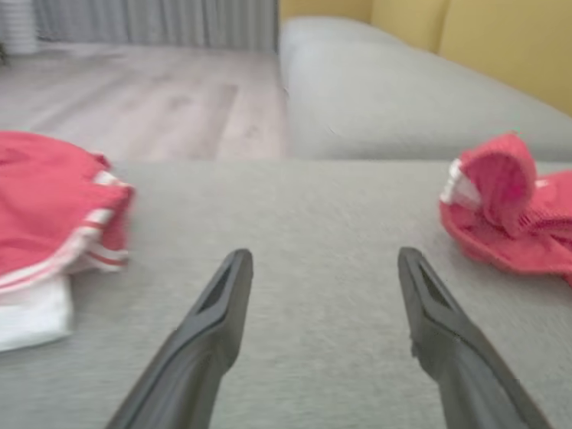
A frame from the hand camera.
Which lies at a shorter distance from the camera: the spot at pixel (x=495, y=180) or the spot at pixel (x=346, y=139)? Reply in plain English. From the camera's viewpoint, the closer of the spot at pixel (x=495, y=180) and the spot at pixel (x=346, y=139) is the spot at pixel (x=495, y=180).
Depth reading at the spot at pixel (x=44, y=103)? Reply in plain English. From the look of it, the spot at pixel (x=44, y=103) is 1.841 m from the camera.
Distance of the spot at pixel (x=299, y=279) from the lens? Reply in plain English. The camera depth at the spot at pixel (x=299, y=279) is 0.223 m.
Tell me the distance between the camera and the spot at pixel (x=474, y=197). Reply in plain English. Relative to the camera, the spot at pixel (x=474, y=197) sits at a depth of 0.224 m.
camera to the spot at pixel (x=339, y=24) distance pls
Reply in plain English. The camera sees the spot at pixel (x=339, y=24) at a depth of 2.027 m.
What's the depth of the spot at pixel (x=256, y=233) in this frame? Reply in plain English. The camera is separated from the spot at pixel (x=256, y=233) by 0.266 m.
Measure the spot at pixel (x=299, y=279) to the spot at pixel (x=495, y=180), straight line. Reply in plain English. As the crow flies, the spot at pixel (x=299, y=279) to the spot at pixel (x=495, y=180) is 0.132 m.
